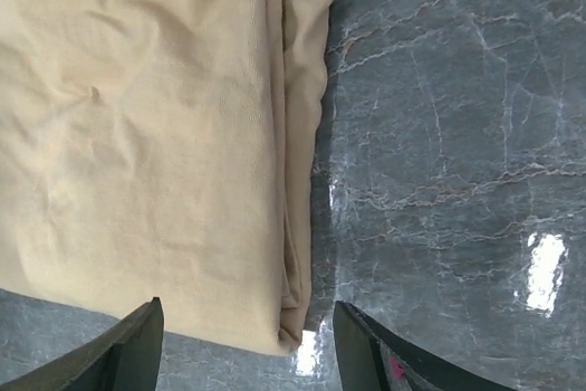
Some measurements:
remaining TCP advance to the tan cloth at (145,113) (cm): 9.2
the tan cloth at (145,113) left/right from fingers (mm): 46 to the left
